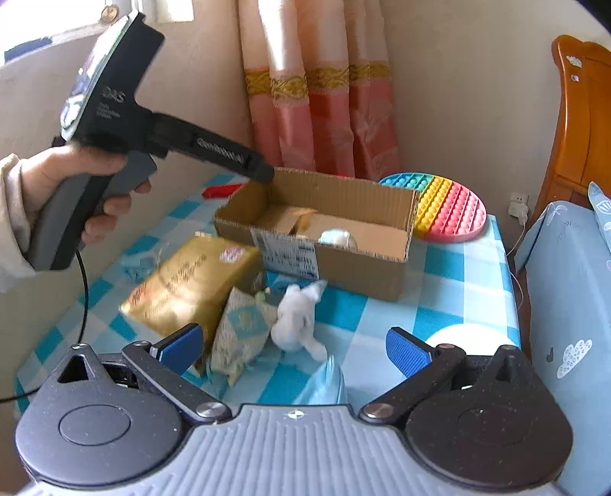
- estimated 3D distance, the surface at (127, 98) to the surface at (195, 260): 7.3 inches
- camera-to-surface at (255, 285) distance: 11.9 inches
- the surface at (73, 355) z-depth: 2.7 inches
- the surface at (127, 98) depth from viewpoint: 5.0 inches
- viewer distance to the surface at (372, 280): 11.3 inches
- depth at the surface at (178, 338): 4.2 inches
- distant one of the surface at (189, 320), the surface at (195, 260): the surface at (195, 260)
